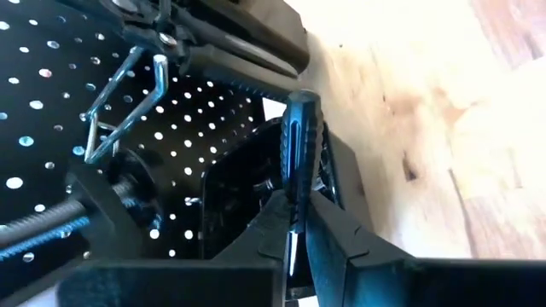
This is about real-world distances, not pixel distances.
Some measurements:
**Measure how far the point at column 409, row 78 and the point at column 422, row 197 are from each other. No need to be exact.**
4 inches

**What distance separates the point at column 397, row 95 from the camera? No need to be exact.**
8 inches

**Tell me the distance from the viewpoint to the point at column 365, row 120. No need to be exact.**
9 inches

**Report the depth value at the point at column 513, row 107. No need to be exact.**
6 inches

**please estimate depth for the point at column 469, row 147
No need to be exact.**
7 inches

